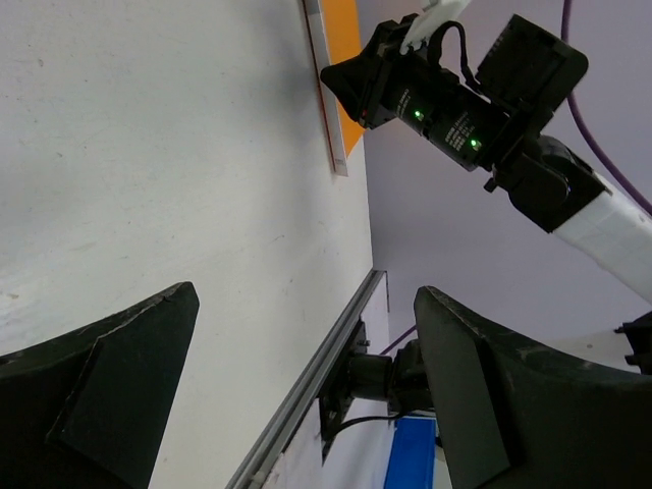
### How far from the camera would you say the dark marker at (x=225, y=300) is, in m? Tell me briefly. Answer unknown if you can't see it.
unknown

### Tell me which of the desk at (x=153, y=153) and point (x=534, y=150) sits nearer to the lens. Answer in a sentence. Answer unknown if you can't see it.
Between point (x=534, y=150) and the desk at (x=153, y=153), the nearer to the camera turns out to be the desk at (x=153, y=153).

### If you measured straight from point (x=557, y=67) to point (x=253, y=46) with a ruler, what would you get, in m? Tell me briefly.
Point (x=557, y=67) and point (x=253, y=46) sit about 0.243 m from each other.

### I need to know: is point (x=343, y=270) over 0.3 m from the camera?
yes

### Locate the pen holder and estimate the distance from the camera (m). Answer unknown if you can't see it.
unknown

